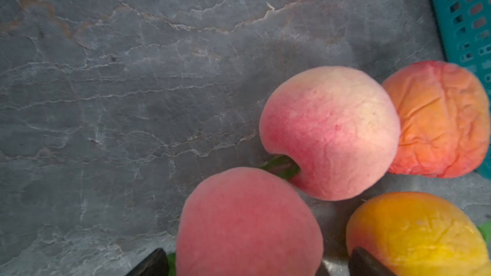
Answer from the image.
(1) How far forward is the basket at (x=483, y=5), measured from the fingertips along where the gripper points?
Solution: Roughly 0.116 metres ahead of the tips.
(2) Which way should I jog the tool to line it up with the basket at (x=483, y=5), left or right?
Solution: I'd say right.
